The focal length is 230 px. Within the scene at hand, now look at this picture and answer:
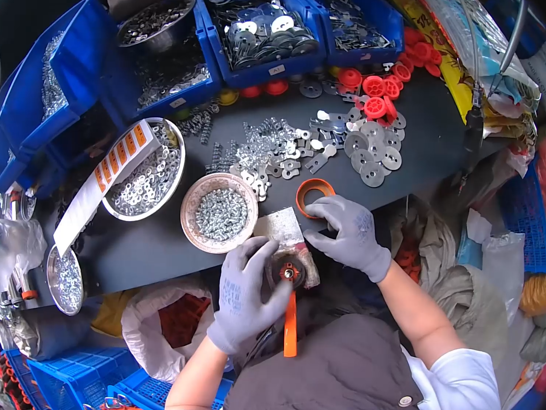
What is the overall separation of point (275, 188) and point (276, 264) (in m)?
0.128

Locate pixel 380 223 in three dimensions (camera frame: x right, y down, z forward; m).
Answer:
(0.262, 0.043, 0.501)

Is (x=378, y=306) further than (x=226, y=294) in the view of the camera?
Yes

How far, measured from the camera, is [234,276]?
0.895 ft

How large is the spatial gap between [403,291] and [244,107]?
0.433 meters

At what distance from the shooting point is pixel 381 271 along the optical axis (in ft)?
0.989

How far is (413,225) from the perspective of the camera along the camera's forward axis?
625 millimetres

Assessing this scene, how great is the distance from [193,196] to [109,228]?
228 millimetres

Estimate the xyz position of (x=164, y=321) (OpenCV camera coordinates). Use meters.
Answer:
(-0.401, 0.438, 0.690)

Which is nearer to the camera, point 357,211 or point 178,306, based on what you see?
point 357,211

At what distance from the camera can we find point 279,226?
1.190 feet

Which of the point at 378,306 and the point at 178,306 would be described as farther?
the point at 178,306

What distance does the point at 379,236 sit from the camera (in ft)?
1.618

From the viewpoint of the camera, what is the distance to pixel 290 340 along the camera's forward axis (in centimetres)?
26.8

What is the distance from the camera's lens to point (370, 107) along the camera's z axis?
38.5 centimetres

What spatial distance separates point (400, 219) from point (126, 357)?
1360 mm

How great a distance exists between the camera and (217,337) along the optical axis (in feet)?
0.858

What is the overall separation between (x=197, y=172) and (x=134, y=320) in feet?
1.401

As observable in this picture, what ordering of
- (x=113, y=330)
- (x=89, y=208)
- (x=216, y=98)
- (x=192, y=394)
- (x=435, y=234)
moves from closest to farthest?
(x=192, y=394)
(x=89, y=208)
(x=216, y=98)
(x=435, y=234)
(x=113, y=330)

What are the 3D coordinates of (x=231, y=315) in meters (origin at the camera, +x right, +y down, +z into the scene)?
(-0.052, 0.142, 0.261)

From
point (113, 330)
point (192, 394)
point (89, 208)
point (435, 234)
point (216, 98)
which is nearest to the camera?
point (192, 394)

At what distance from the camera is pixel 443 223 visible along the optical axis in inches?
24.64

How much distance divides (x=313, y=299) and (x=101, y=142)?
0.547m
